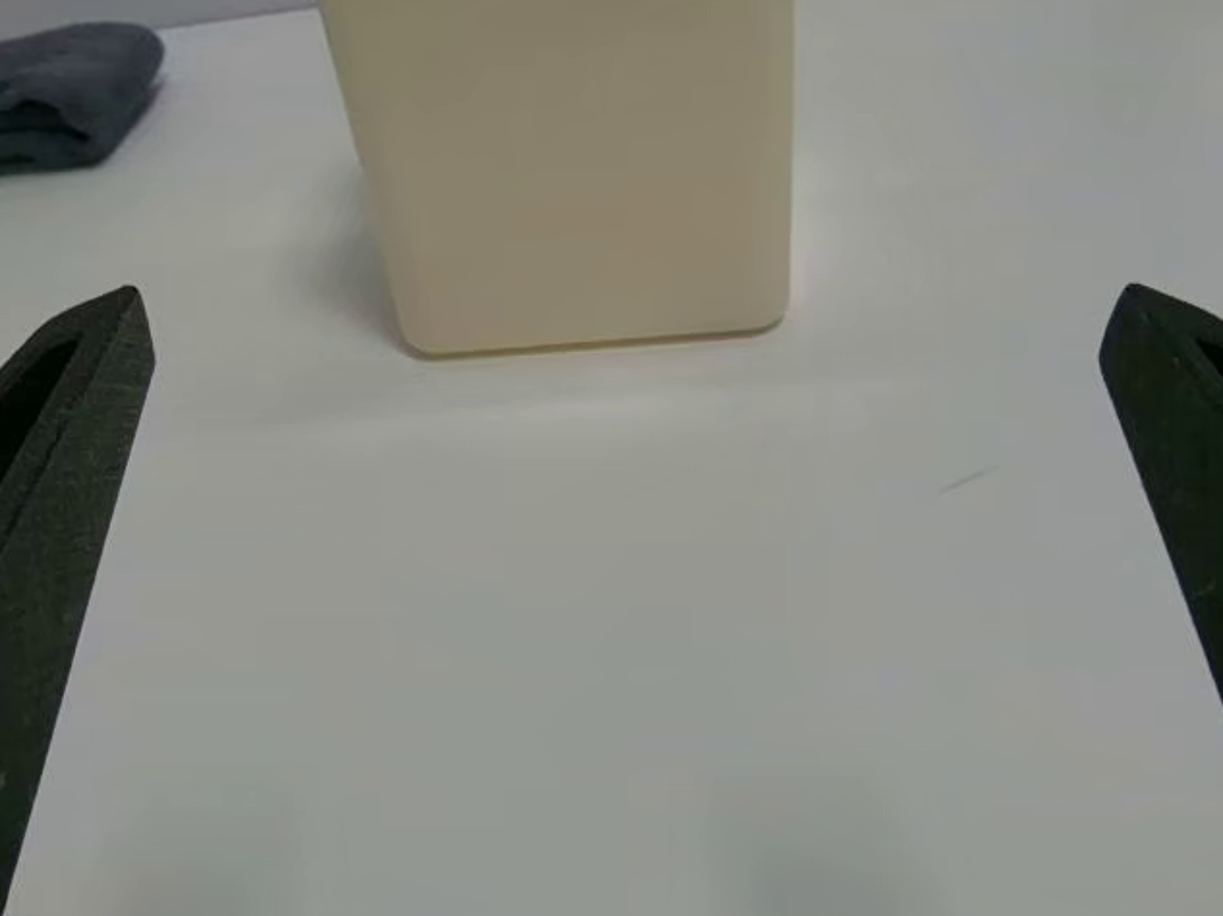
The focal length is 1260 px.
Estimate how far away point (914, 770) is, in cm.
22.7
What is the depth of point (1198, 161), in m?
0.396
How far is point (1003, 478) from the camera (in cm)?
28.8
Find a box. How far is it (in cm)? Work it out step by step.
Pixel: (568, 95)
Edges: (354, 138), (792, 52)
Apparent size = √((792 − 354)² + (138 − 52)²) = 446 px
True size ≈ 10.8 cm
Distance from the camera = focal length × true size / apparent size = 1260 × 10.8 / 446 = 30.5 cm
